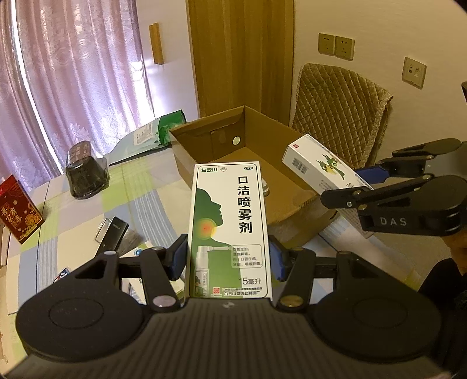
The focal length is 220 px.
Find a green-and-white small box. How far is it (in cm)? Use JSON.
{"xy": [227, 262], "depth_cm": 13.0}
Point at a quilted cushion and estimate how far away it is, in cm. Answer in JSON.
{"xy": [341, 107], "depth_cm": 71.4}
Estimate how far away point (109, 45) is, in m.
1.00
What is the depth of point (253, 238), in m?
0.14
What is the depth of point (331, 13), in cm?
57.4
